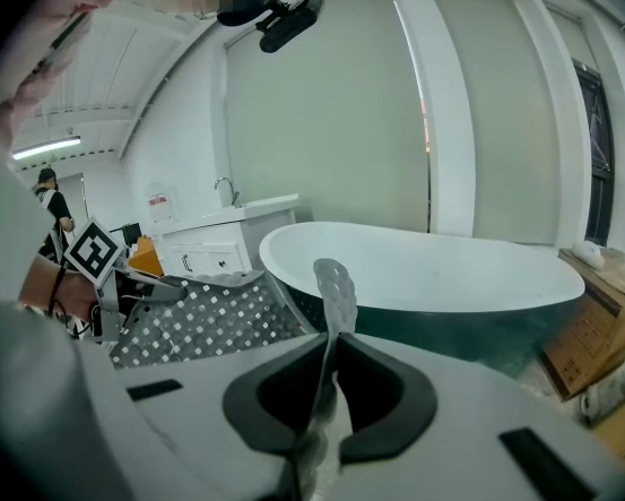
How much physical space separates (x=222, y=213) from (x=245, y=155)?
935 millimetres

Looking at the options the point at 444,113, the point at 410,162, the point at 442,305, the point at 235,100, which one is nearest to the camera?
the point at 442,305

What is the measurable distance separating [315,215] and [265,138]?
0.775m

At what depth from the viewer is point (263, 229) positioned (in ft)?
2.884

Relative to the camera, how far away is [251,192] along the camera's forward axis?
1.466m

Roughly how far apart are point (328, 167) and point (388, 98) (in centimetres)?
61.5

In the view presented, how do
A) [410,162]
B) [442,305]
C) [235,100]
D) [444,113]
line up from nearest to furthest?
[442,305], [444,113], [410,162], [235,100]

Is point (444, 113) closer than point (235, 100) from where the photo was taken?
Yes

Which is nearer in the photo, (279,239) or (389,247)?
(279,239)

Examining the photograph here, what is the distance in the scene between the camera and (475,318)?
0.832ft

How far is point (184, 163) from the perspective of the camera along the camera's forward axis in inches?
60.98

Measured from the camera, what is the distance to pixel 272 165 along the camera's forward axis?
4.235ft

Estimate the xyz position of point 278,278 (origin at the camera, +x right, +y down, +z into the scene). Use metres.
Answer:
(-0.081, 0.067, 0.403)

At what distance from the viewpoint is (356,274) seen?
878mm

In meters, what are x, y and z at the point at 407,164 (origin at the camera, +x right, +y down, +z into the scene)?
(0.588, -0.545, 0.902)

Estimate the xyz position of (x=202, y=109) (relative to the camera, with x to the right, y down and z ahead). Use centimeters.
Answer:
(-109.1, -133.0, 122.3)

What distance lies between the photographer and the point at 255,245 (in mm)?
821

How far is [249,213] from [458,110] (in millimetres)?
1176

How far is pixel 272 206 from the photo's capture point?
0.871 meters

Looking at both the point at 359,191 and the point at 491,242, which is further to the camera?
the point at 359,191

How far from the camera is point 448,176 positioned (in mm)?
690

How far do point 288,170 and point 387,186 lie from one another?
29.22 inches

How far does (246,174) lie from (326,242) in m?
1.068
